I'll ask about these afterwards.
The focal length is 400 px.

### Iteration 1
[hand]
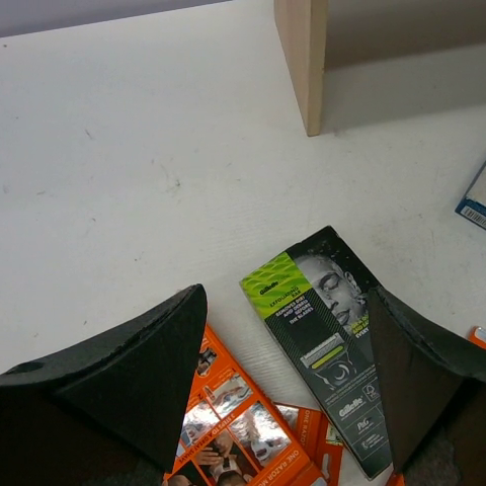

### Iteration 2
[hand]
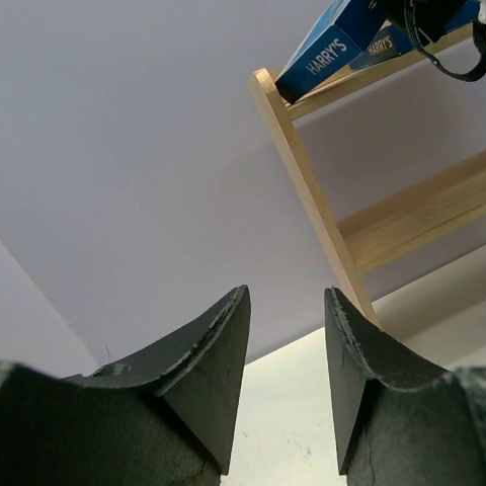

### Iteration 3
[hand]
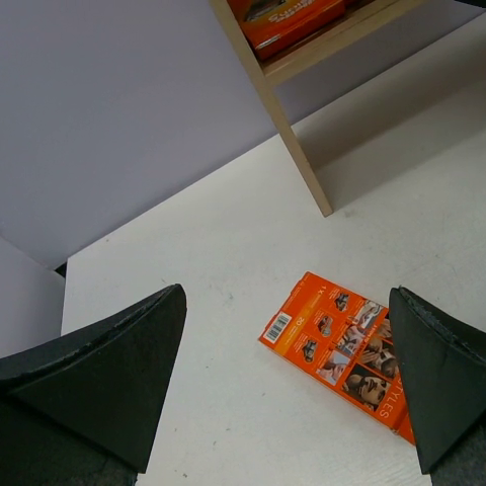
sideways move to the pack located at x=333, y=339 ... 36 mm to the right
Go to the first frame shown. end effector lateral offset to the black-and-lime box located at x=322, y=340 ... 20 mm to the right
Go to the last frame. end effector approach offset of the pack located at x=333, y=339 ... 104 mm
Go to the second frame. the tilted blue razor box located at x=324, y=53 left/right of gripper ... right
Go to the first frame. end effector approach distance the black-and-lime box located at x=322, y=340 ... 59 mm
